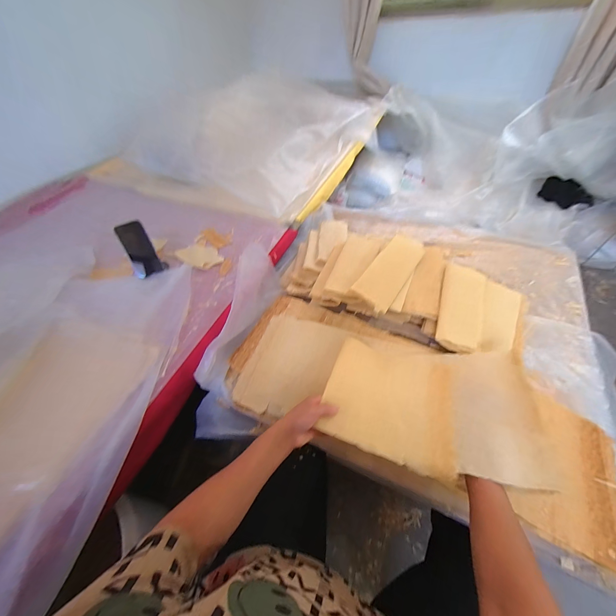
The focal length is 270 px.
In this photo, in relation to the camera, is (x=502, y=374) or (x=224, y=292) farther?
(x=224, y=292)

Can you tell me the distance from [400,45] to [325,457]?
93.04 inches

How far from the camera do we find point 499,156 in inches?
61.19

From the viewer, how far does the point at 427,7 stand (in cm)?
156.9

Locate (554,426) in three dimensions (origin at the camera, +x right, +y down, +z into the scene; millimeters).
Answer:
(530, 255, 574)

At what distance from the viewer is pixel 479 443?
1.580ft

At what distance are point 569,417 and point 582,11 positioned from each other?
2.125 meters

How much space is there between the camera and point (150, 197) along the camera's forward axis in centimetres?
111.7

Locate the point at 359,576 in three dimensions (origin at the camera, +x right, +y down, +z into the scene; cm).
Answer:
(15.5, 80.1, 79.9)

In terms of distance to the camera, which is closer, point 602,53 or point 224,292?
point 224,292

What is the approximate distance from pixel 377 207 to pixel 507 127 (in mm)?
843

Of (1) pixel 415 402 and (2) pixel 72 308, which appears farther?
(2) pixel 72 308

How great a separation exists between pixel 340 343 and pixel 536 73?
87.09 inches

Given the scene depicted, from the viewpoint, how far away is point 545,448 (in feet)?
1.495

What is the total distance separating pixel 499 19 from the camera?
1.543 metres

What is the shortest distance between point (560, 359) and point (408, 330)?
1.286 feet

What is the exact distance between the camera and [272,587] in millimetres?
266

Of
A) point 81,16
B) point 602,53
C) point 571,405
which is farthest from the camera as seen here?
point 602,53

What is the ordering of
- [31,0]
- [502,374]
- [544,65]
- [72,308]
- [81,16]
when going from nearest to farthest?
1. [502,374]
2. [72,308]
3. [31,0]
4. [81,16]
5. [544,65]

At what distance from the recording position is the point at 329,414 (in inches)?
20.10

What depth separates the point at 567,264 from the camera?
906 mm

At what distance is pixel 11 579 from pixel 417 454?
2.135ft

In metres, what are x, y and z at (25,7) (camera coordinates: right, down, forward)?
(-0.869, -0.925, 0.823)
